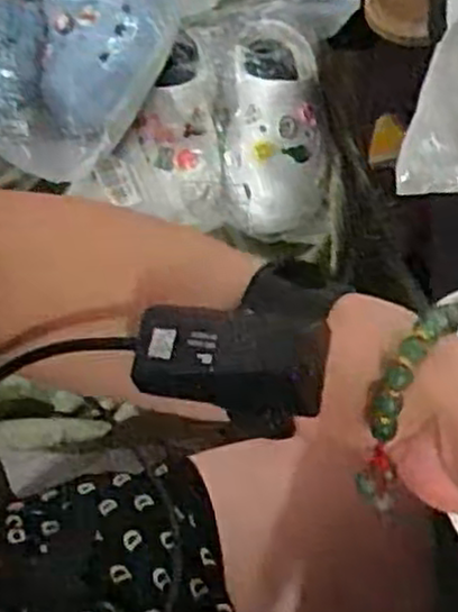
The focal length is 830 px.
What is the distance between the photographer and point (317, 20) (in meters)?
0.913

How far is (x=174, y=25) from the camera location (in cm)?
85.0

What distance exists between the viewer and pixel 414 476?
31.7cm

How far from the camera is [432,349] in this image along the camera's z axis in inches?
11.84

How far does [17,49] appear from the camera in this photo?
0.818m

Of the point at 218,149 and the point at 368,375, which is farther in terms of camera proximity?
the point at 218,149

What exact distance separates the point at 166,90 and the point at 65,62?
104mm

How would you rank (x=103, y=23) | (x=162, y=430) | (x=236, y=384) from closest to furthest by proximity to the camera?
1. (x=236, y=384)
2. (x=162, y=430)
3. (x=103, y=23)

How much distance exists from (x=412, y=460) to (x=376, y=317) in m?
0.055

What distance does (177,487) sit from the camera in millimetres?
588

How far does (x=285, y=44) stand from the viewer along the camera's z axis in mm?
892

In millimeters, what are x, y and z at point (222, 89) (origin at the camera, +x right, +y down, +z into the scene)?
(-6, -222, 834)

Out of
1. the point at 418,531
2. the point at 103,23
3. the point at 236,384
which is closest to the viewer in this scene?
the point at 236,384

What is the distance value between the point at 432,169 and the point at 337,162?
1.326 ft

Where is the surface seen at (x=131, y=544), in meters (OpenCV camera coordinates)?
(-0.063, 0.154, 0.558)

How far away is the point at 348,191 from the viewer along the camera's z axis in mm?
867

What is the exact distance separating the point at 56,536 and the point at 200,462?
11.9cm

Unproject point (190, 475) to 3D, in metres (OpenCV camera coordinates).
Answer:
(-0.027, 0.118, 0.596)

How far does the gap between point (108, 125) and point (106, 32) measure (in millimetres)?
94

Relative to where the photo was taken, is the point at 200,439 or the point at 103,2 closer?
the point at 200,439

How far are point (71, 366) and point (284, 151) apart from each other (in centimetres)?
53.0

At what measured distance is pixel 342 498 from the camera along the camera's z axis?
0.586 m

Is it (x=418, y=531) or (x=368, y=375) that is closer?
(x=368, y=375)
